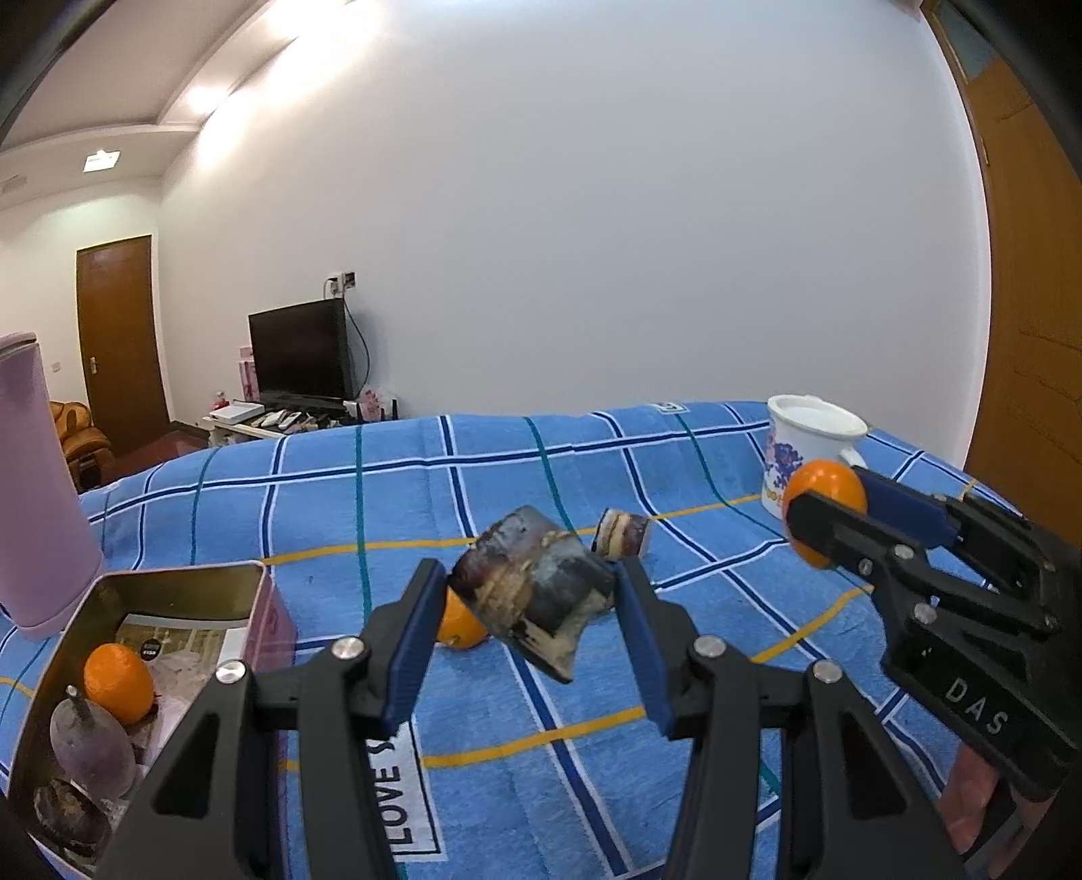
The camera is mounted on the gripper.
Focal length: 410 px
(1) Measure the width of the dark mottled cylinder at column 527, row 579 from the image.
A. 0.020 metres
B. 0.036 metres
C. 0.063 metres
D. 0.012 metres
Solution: B
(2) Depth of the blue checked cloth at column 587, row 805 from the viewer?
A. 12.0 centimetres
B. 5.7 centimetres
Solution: A
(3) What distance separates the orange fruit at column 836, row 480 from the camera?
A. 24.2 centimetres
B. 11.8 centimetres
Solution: B
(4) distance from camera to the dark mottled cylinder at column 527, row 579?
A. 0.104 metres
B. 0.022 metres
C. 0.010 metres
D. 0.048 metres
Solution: A
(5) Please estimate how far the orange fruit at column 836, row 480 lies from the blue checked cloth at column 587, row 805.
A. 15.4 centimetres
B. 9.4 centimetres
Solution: A
